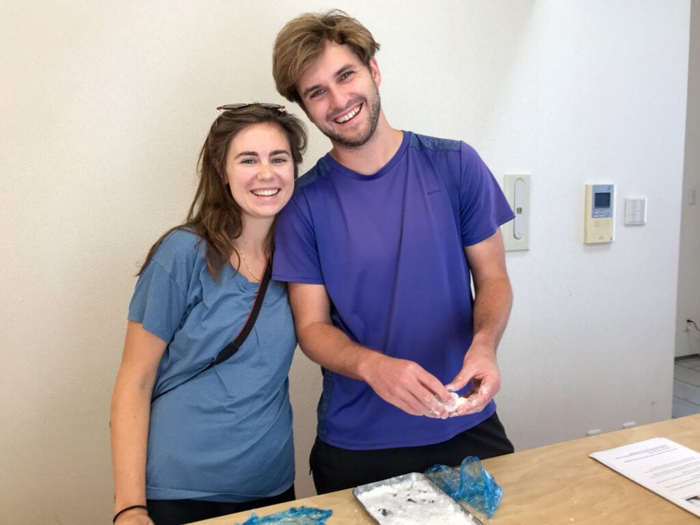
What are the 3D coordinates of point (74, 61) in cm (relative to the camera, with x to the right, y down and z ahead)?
(-84, -62, 164)

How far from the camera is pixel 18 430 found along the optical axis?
1.69 m

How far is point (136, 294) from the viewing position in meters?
1.23

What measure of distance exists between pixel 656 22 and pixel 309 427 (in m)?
2.35

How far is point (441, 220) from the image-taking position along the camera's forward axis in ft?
4.71

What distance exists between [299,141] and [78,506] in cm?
140

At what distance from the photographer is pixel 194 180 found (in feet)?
5.96

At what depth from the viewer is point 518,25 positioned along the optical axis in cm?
220

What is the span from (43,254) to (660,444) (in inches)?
71.8

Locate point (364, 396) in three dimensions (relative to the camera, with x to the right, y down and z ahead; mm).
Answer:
(37, 357, 1423)

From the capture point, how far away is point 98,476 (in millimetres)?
1788

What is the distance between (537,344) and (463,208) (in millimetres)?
1177

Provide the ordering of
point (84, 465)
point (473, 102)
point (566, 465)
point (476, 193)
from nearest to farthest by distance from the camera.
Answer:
point (566, 465)
point (476, 193)
point (84, 465)
point (473, 102)

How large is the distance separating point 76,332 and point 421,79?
153cm

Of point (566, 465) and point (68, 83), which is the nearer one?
point (566, 465)

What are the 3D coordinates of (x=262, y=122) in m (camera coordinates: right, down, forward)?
(-0.22, -0.35, 1.35)

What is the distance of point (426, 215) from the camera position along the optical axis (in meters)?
1.42

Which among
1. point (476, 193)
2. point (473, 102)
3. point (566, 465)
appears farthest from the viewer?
point (473, 102)

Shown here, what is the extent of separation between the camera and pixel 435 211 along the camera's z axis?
4.71ft

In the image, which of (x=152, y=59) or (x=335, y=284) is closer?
(x=335, y=284)

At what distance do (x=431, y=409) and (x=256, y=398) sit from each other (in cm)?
43

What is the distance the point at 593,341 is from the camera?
251 centimetres

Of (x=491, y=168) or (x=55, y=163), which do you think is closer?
(x=55, y=163)
